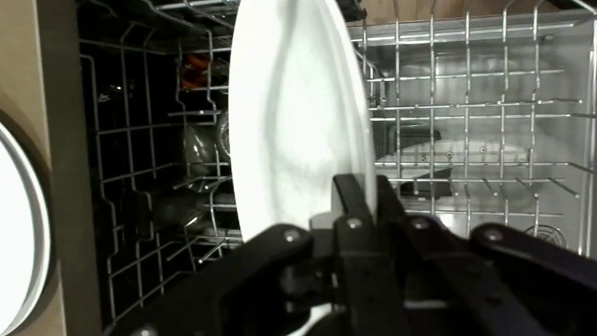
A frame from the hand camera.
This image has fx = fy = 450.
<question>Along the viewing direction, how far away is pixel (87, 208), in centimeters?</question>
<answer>Depth: 36.1 cm.</answer>
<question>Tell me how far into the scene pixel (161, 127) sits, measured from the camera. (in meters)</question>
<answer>Close to 0.624 m.</answer>
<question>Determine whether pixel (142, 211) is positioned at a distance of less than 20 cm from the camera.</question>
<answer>No.</answer>
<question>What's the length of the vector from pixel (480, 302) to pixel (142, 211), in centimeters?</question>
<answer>~52.3 cm</answer>
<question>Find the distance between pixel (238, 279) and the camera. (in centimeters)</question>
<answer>The camera is 10.2 cm from pixel (238, 279).</answer>
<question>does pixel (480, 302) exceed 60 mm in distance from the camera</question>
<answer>Yes.</answer>
